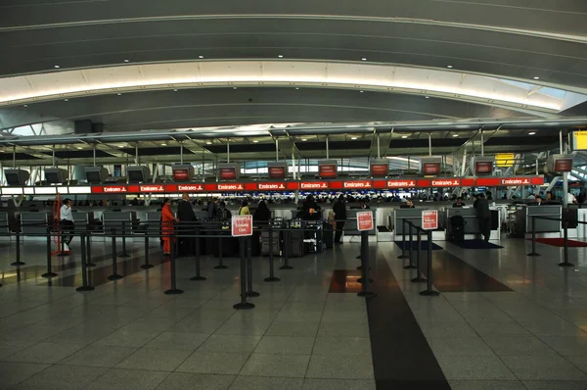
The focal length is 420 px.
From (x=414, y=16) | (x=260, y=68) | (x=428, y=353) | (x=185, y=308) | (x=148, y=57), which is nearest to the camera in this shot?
(x=428, y=353)

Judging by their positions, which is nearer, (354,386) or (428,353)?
(354,386)

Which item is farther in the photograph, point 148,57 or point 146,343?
point 148,57

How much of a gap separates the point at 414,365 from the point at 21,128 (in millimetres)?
33327

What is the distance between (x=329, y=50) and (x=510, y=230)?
10.9 m

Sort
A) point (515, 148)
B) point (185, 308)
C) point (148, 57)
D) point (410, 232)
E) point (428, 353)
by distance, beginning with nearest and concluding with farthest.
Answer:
point (428, 353) < point (185, 308) < point (410, 232) < point (148, 57) < point (515, 148)

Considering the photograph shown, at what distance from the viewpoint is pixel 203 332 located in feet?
18.5

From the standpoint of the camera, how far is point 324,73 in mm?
22172

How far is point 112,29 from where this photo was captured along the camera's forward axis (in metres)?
14.7

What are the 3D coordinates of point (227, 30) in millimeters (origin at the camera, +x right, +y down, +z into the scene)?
(-2432, -6036, 15312)

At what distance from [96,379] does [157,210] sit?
16186 millimetres

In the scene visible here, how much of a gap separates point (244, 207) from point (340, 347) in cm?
926

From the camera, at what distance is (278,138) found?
1962 centimetres

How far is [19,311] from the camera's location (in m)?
6.86

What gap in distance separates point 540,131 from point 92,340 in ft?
67.8

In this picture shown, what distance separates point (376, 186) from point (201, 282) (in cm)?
1083

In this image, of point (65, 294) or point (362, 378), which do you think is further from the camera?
point (65, 294)

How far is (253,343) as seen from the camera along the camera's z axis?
17.0 ft

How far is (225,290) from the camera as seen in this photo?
27.0 feet

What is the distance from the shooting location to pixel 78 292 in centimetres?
817

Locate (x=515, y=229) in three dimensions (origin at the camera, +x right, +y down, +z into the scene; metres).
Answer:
(9.29, 1.46, 17.42)

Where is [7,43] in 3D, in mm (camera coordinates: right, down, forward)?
(-10524, -5559, 15289)

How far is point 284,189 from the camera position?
18750 mm
